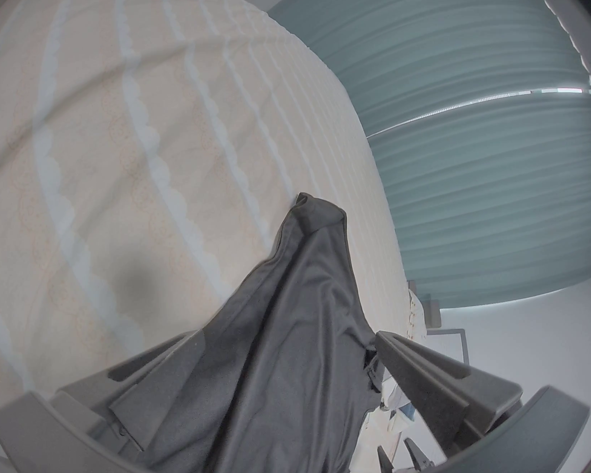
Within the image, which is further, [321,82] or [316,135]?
[321,82]

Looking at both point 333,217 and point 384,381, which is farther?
point 384,381

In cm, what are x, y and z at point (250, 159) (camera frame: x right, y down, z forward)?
(-4.9, -8.7, 19.8)

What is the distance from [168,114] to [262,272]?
0.17 m

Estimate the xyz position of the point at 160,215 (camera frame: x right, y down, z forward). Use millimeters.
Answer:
(-96, -16, 114)

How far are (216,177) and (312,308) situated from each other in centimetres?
18.7

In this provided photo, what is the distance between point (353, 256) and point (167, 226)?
354 millimetres

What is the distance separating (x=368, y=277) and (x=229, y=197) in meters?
0.41

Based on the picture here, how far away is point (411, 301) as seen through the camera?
1218 mm

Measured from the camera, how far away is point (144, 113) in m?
0.11

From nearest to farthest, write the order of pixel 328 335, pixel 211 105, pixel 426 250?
1. pixel 211 105
2. pixel 328 335
3. pixel 426 250

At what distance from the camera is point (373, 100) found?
45.84 inches

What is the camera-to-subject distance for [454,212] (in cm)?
117.6

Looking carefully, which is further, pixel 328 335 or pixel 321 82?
pixel 321 82

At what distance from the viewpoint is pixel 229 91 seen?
18.6 centimetres

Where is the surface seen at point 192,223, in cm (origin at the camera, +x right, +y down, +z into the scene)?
(-8.0, -1.1, 13.3)

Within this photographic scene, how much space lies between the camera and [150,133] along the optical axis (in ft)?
0.36

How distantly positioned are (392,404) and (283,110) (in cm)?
80.4

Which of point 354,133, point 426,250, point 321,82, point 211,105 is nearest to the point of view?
point 211,105

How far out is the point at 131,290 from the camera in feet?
0.29

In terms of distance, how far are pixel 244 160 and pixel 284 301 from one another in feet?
0.51

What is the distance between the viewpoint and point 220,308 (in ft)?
0.45

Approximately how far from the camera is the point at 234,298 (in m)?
0.14
